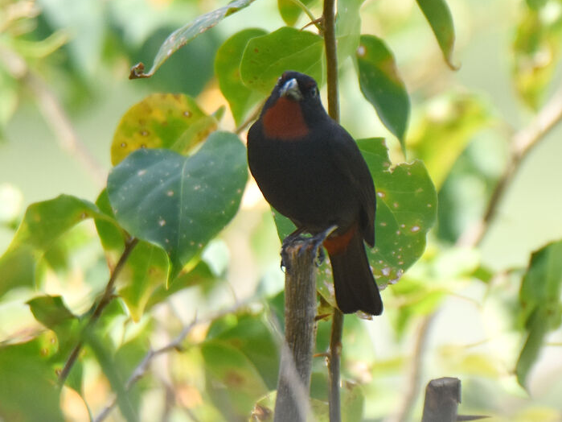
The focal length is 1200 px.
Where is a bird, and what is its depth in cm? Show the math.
Location: (319, 184)
Endpoints: (276, 85), (375, 315)
Apparent size = √((375 − 276)² + (315 − 85)²) = 250 px
Actual size ≈ 13.2 cm
Depth = focal length × actual size / apparent size = 1200 × 13.2 / 250 = 63.4 cm
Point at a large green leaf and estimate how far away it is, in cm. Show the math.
Location: (391, 217)
Endpoints: (333, 300), (418, 162)
Apparent size = √((418 − 333)² + (300 − 162)²) = 162 px
Actual size ≈ 8.0 cm
Depth = focal length × actual size / apparent size = 1200 × 8.0 / 162 = 59.3 cm
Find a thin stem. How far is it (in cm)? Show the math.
Location: (98, 308)
Endpoints: (59, 382), (135, 238)
Apparent size = √((135 − 59)² + (382 − 238)²) = 163 px
Actual size ≈ 7.6 cm
Depth = focal length × actual size / apparent size = 1200 × 7.6 / 163 = 56.0 cm
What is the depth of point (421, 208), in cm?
58.0
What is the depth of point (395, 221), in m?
0.59
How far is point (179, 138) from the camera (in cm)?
59.3
